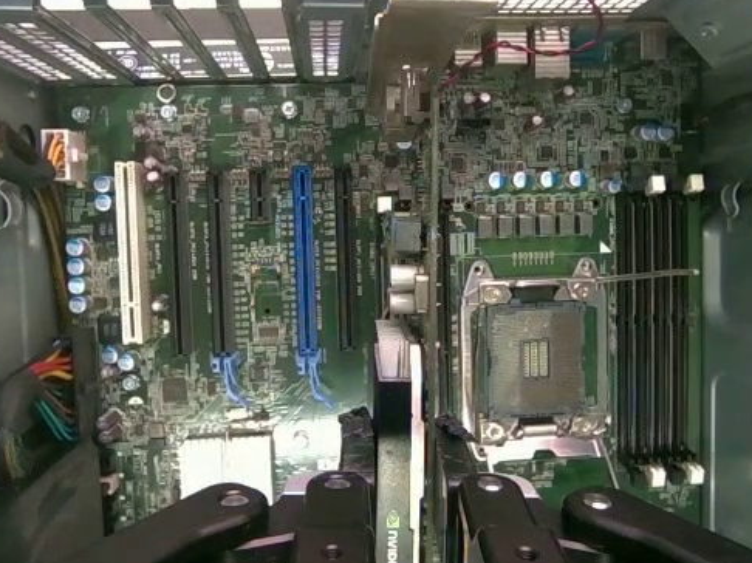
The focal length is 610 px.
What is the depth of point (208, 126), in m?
0.30
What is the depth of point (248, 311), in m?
0.30
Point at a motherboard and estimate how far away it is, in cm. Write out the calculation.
Position in the image: (242, 217)
Edges: (70, 290), (696, 280)
Size in the image = sqrt((696 - 70)^2 + (290 - 280)^2) = 626 px
Physical size ≈ 31.5 cm
Distance from the camera = focal length * physical size / size in the image = 610 * 31.5 / 626 = 30.7 cm
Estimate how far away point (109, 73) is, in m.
0.27
